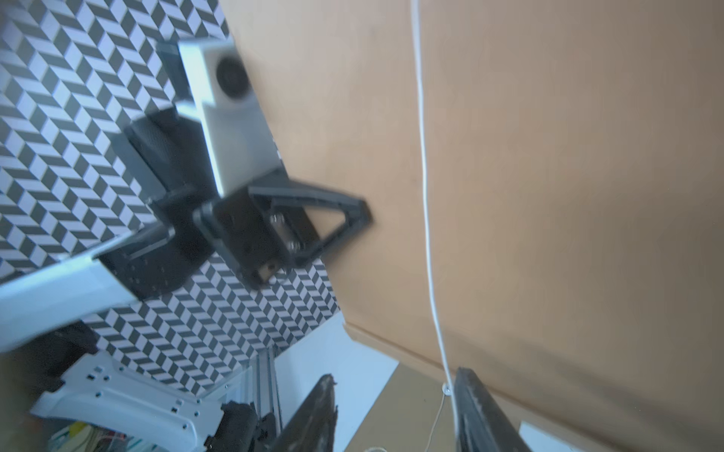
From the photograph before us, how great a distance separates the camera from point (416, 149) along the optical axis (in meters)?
0.107

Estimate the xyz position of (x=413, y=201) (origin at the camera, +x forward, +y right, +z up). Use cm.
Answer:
(12.4, 1.8, 1.5)

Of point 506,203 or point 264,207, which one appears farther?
point 264,207

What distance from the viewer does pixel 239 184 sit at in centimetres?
17.5

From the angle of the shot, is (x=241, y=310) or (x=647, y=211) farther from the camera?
(x=241, y=310)

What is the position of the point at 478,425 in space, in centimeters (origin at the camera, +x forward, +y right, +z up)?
(6.9, 2.7, -4.8)

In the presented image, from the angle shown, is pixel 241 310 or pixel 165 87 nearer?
pixel 165 87

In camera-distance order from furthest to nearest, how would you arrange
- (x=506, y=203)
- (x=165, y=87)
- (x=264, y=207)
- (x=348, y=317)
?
(x=165, y=87) → (x=348, y=317) → (x=264, y=207) → (x=506, y=203)

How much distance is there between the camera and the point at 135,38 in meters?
0.446

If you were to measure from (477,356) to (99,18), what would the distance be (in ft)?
2.343

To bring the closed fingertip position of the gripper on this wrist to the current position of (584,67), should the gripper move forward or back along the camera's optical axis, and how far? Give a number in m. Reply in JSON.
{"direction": "back", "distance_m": 0.028}

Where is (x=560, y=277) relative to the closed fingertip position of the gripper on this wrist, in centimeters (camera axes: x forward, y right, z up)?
(0.7, 6.8, 3.5)

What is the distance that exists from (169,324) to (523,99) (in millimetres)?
816

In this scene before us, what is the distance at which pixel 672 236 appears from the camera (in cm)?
7.4

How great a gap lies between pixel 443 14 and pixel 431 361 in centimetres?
19.6

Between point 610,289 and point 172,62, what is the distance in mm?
243

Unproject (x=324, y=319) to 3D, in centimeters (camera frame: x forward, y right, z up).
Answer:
(79.4, -16.8, -24.6)

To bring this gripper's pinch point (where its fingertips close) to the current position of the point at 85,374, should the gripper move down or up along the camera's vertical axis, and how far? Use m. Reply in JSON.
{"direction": "down", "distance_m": 0.110}

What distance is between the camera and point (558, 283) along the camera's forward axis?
4.05 inches

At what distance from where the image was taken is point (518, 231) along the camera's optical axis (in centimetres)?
10.1

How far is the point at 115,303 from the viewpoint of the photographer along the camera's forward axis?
23.8 cm

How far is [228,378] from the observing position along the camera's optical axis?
724 mm

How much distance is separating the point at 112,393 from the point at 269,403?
1.011ft

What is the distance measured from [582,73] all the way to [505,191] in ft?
0.126

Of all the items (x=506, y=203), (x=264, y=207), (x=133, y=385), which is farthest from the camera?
(x=133, y=385)

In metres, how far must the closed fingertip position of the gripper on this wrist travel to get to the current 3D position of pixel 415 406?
0.434

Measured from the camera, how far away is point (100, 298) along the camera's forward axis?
0.234 meters
